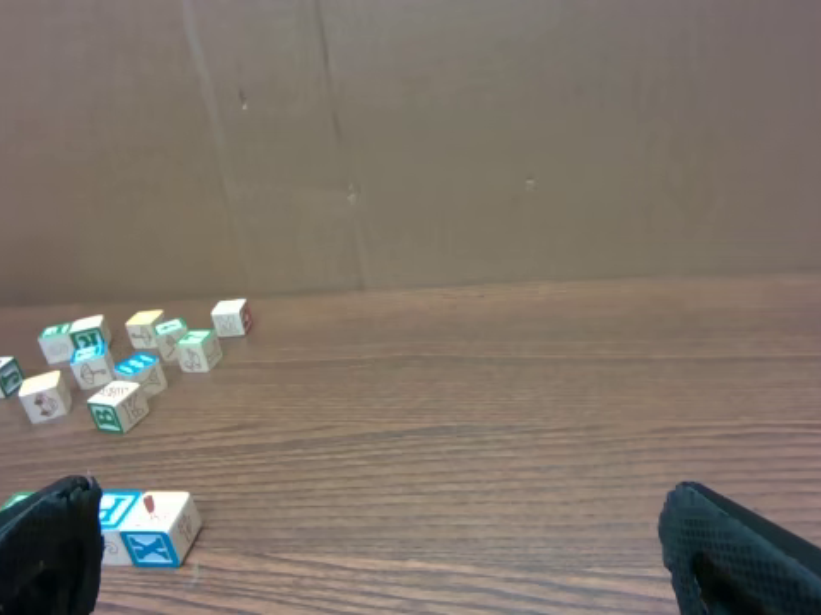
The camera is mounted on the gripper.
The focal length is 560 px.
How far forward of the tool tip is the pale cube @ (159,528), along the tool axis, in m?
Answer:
0.158 m
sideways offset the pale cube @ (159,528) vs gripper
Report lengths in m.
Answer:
left: 0.135 m
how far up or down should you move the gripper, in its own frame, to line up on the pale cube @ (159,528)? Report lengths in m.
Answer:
down: 0.173 m
